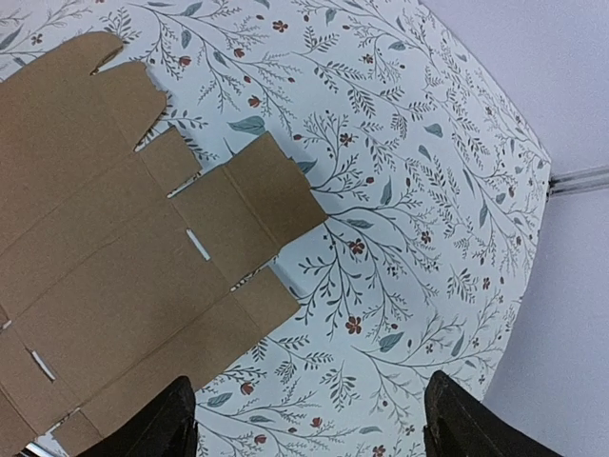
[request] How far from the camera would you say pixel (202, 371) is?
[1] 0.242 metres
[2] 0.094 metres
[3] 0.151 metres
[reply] 1
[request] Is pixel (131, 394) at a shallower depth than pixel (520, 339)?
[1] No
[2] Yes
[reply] 2
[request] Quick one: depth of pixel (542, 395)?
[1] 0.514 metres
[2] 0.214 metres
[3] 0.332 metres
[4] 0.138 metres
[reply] 3
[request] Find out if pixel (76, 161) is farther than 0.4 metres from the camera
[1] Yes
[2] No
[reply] 2
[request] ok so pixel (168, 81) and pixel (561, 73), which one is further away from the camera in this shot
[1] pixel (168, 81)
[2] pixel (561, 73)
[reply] 2
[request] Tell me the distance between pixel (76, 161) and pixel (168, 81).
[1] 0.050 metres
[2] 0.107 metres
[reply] 2
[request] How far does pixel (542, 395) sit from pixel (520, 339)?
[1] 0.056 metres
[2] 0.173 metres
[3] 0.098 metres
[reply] 3
